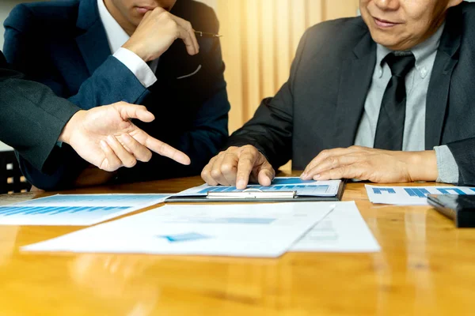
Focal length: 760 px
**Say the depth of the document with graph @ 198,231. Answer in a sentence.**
In camera coordinates, the document with graph @ 198,231 has a depth of 78.2 cm.

